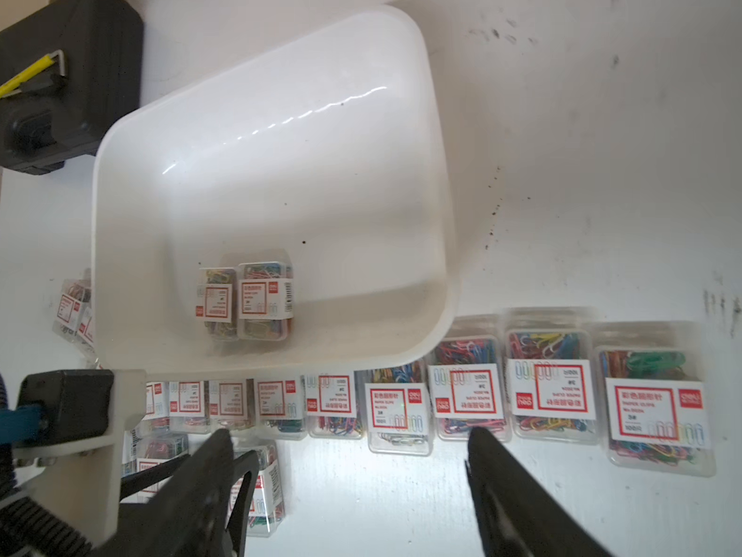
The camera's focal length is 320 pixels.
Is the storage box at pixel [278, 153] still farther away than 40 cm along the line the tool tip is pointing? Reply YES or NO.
NO.
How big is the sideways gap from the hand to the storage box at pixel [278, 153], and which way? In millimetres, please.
74 mm left.
